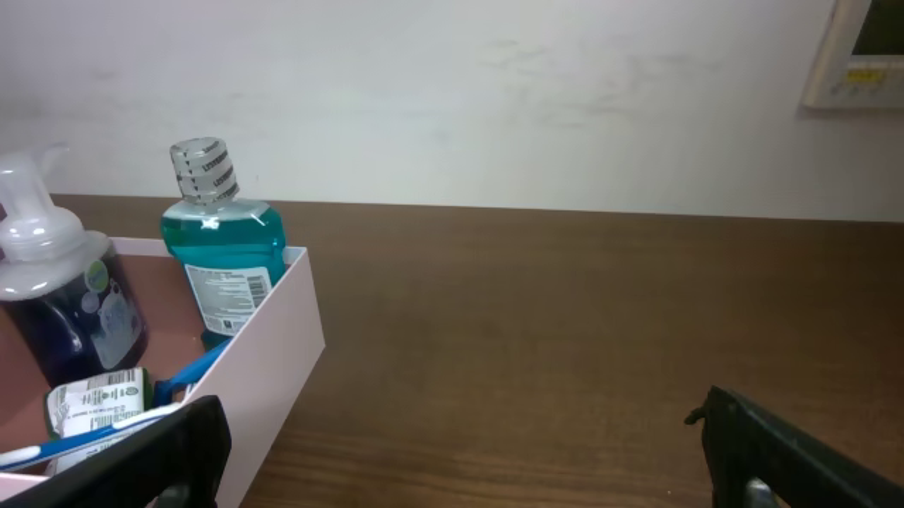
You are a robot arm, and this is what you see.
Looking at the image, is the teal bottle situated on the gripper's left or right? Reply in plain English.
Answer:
Left.
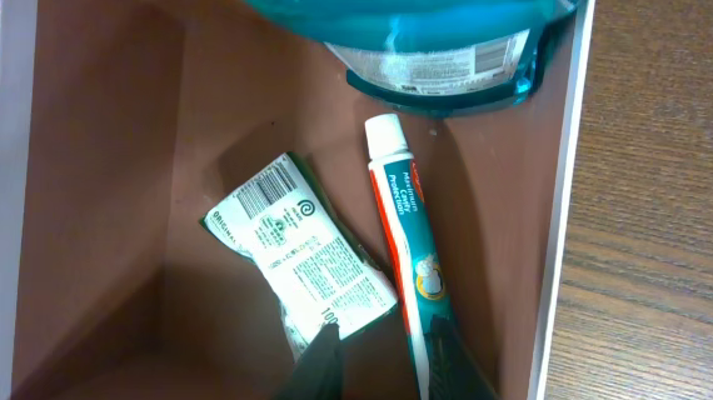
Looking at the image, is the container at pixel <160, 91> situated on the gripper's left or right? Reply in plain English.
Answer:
Left.
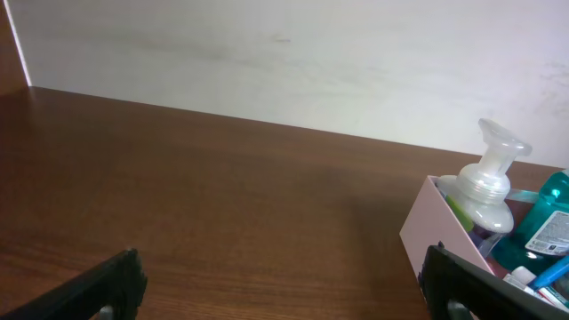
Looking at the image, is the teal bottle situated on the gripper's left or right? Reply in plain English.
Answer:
Right.
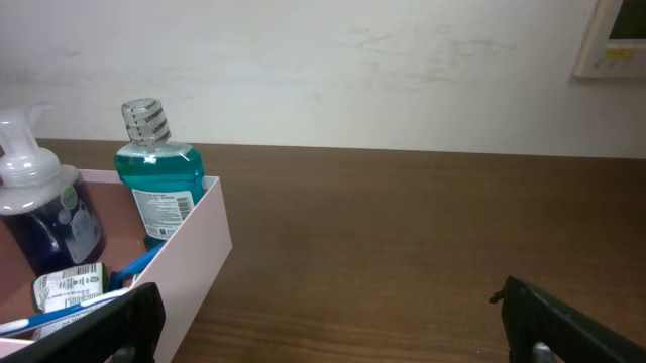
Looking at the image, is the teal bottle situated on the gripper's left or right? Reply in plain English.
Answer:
Left.
